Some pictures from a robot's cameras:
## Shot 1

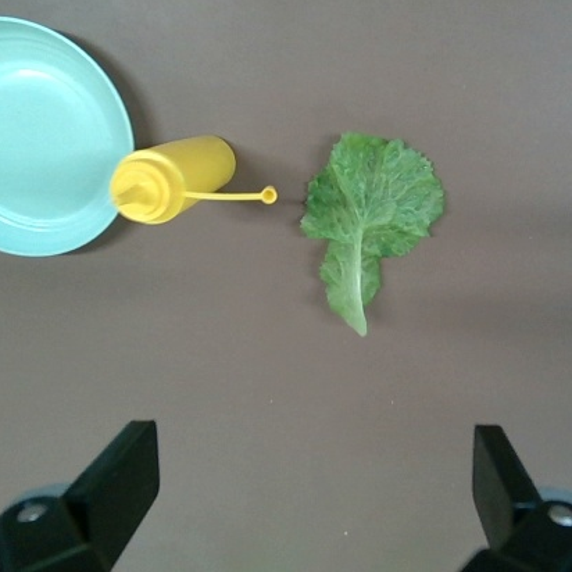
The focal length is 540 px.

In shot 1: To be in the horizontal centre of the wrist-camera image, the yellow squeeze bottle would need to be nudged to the right.
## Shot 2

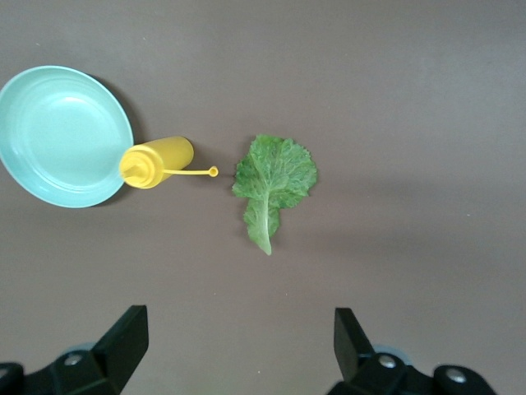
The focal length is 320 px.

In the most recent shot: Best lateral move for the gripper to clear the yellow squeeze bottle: right.
